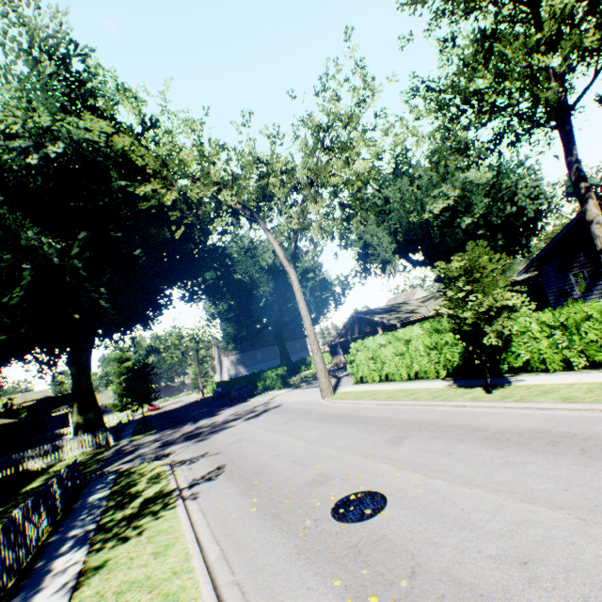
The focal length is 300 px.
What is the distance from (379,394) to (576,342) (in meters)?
8.18

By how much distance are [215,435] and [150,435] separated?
438 inches

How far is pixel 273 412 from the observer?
64.2 ft

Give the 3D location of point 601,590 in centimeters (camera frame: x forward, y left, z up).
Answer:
(309, -309, -297)

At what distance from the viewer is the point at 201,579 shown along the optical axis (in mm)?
4824

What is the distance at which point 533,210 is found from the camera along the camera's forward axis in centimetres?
3578

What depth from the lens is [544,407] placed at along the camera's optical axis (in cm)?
815

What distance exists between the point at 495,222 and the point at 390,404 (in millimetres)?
29333

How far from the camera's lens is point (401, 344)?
58.6 ft

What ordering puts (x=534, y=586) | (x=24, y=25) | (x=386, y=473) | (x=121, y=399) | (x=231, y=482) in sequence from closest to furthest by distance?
(x=534, y=586), (x=386, y=473), (x=231, y=482), (x=24, y=25), (x=121, y=399)

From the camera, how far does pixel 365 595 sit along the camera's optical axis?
381cm

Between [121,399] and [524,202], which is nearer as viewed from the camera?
[524,202]

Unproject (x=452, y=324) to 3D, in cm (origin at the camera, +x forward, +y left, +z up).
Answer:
(1069, -539, -85)

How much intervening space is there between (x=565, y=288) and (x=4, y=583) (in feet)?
90.6

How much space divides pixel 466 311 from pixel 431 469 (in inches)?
212

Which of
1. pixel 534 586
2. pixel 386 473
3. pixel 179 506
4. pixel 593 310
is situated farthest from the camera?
pixel 593 310

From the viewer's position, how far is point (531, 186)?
30547 mm

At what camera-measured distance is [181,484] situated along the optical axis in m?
10.2

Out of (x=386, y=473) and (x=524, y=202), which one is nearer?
(x=386, y=473)

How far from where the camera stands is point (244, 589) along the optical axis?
4527mm

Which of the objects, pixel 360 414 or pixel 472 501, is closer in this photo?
pixel 472 501

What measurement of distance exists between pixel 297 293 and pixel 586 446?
1628 centimetres

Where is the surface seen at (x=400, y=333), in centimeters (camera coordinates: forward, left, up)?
(2262, -746, -244)
